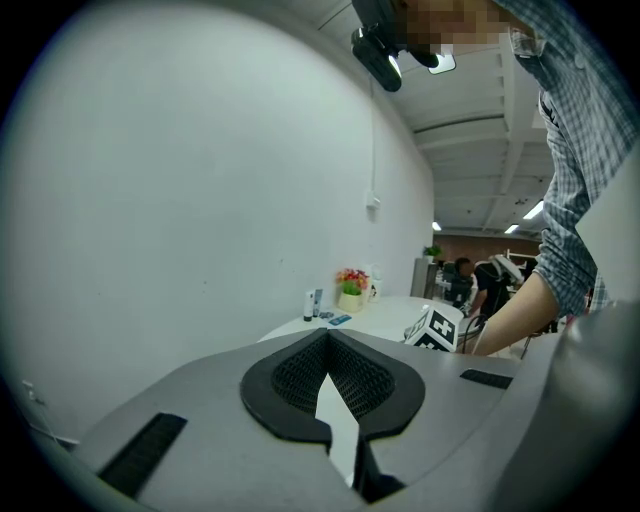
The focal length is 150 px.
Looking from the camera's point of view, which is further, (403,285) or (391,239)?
(403,285)

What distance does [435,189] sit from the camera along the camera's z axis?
9.606ft

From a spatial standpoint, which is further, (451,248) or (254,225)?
(451,248)

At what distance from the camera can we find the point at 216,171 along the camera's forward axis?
1.167ft

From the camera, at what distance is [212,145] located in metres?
0.331

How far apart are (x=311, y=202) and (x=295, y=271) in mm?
283

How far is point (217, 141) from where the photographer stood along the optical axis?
337 millimetres

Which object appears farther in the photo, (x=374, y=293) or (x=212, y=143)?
(x=374, y=293)

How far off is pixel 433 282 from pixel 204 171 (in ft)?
8.760

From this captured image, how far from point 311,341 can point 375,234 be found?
3.067ft

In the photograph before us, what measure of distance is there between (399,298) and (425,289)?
0.902m

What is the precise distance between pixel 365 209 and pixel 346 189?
18.9 cm

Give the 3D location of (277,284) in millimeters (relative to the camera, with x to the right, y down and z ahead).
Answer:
(-160, 109, 524)

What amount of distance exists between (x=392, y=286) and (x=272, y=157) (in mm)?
1230

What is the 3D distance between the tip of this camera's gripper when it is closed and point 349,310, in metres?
0.595

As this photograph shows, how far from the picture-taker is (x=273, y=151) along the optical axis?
460 millimetres

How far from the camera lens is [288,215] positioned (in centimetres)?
52.9

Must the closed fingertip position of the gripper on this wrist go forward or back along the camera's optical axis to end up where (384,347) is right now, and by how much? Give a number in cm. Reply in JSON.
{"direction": "back", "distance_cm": 3.5}

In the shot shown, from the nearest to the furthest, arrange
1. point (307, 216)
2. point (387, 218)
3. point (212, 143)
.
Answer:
point (212, 143) < point (307, 216) < point (387, 218)

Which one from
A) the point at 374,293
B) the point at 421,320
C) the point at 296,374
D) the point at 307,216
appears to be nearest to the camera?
the point at 296,374

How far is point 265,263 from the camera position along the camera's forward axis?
489mm

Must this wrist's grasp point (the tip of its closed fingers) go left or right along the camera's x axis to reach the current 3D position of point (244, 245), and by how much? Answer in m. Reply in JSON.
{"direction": "left", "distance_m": 0.250}

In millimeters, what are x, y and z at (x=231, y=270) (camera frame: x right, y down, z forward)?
(-276, 49, 418)

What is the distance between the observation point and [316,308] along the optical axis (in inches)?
22.34

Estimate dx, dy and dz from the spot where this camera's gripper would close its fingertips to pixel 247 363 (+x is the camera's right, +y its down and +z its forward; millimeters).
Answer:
(-44, -1, -51)

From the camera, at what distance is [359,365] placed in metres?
0.068

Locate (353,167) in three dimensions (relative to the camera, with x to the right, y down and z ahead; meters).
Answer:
(0.170, -0.473, 0.746)
